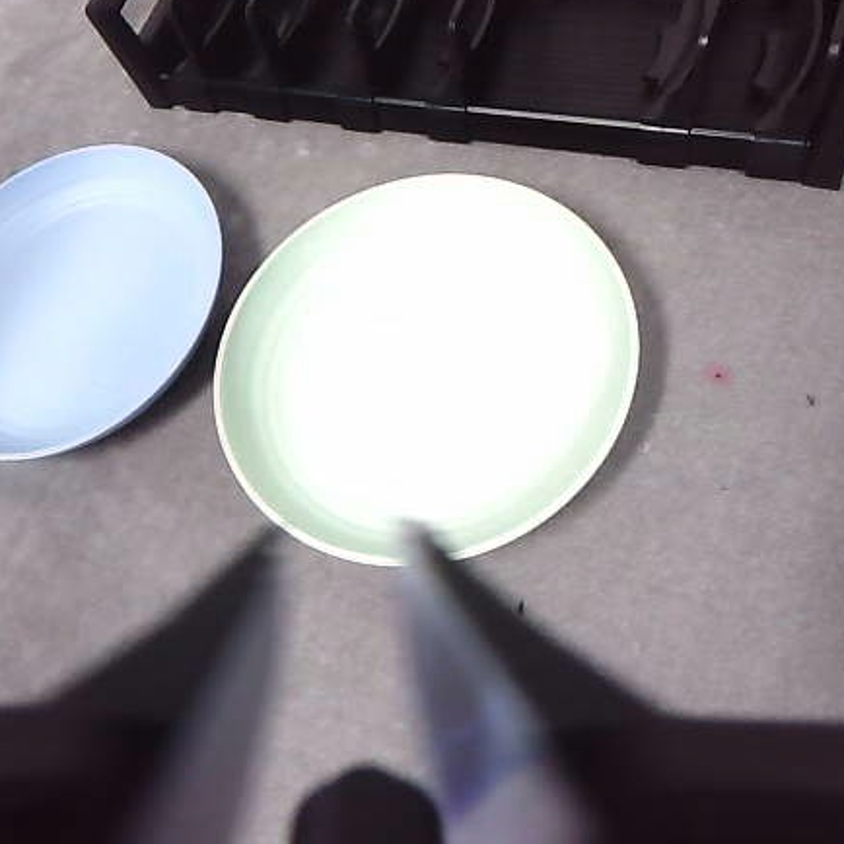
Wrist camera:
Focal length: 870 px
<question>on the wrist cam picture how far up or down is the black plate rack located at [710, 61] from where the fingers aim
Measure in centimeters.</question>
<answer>up: 5.9 centimetres</answer>
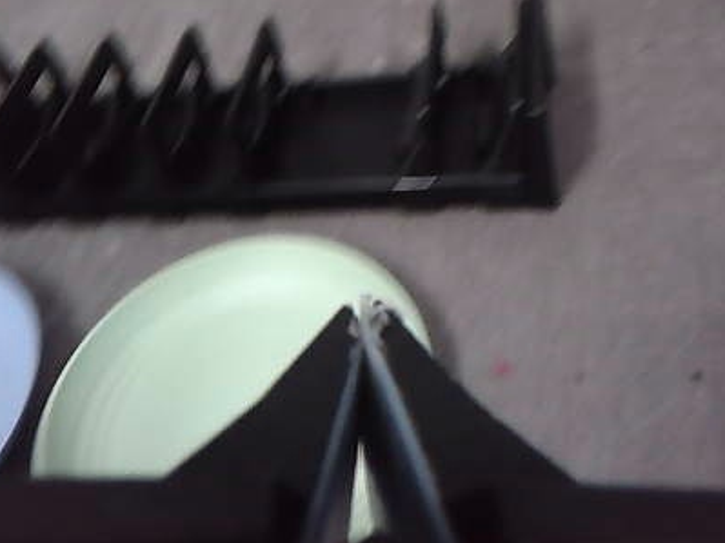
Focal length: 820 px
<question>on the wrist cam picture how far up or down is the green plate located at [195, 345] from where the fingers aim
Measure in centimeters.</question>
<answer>down: 18.7 centimetres</answer>
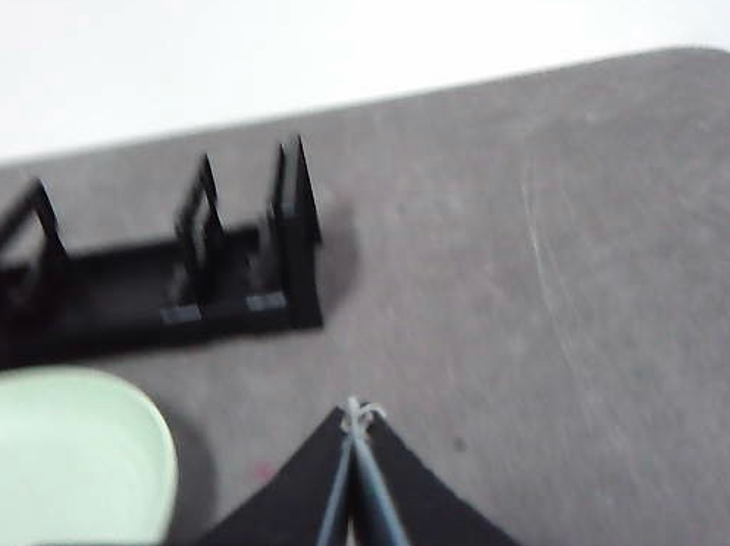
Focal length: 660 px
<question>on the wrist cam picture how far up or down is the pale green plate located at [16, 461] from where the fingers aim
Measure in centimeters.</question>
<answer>down: 12.3 centimetres</answer>
